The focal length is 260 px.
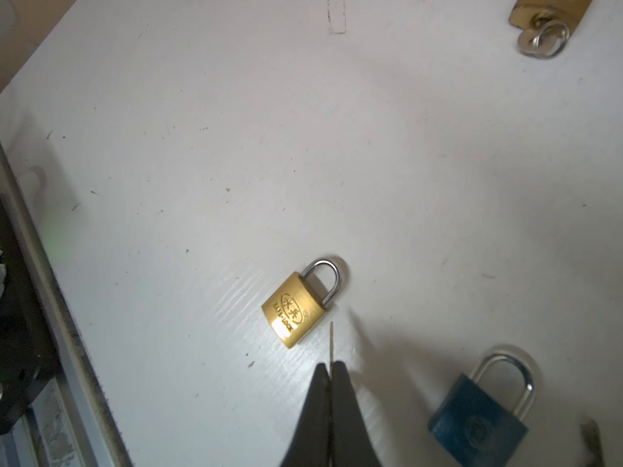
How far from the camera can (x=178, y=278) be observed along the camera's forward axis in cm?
17.2

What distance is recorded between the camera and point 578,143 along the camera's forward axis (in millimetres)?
106

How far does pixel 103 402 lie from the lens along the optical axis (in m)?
0.172

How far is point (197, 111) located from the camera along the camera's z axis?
7.97 inches

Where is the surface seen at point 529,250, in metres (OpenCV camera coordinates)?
(0.093, 0.007, 0.105)

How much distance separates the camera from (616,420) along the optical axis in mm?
85

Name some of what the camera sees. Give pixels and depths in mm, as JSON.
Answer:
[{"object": "thin key", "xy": [331, 339], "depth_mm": 128}, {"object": "small brass padlock", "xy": [292, 309], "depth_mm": 128}]

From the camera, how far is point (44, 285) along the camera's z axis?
213 mm

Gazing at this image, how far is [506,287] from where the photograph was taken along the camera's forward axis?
10.5cm

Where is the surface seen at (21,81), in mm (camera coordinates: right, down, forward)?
(-328, -163, 323)

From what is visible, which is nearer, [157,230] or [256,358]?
[256,358]

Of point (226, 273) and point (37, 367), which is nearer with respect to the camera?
point (226, 273)

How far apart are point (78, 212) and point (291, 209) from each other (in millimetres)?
188

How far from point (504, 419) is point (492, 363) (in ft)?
0.060

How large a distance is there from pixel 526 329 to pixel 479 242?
36 millimetres

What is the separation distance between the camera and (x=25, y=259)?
0.228m

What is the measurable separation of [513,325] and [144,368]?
19.5 centimetres

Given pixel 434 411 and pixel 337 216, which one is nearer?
pixel 434 411
